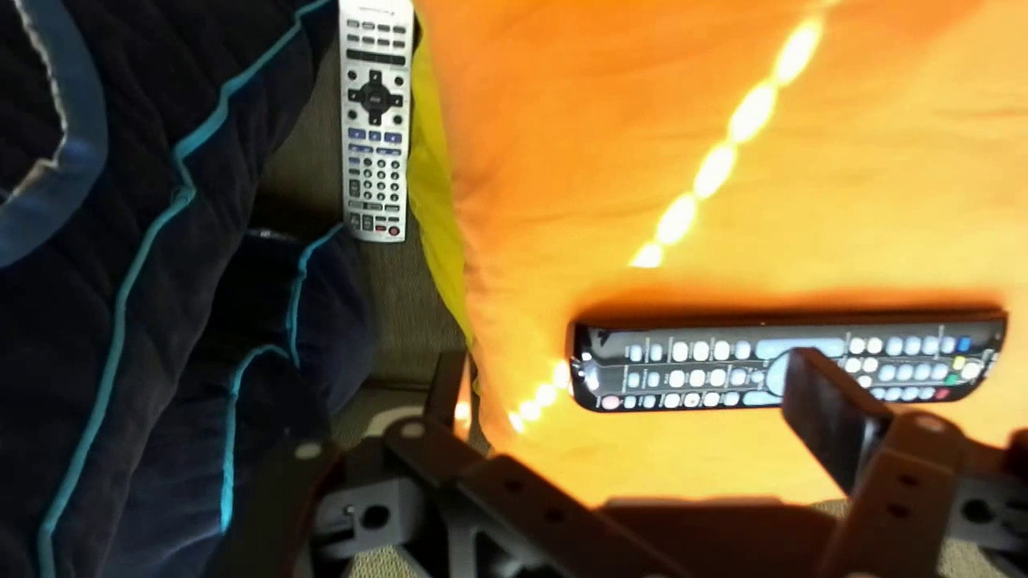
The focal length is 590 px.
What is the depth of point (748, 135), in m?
0.240
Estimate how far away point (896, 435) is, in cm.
11.2
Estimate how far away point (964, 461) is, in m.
0.106
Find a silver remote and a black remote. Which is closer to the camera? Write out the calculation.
Silver remote: at (374, 160), depth ≈ 43.7 cm
Black remote: at (690, 353), depth ≈ 26.5 cm
Comparison: 26.5 < 43.7
Answer: black remote
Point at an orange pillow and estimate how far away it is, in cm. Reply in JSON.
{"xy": [563, 160], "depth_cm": 25.5}
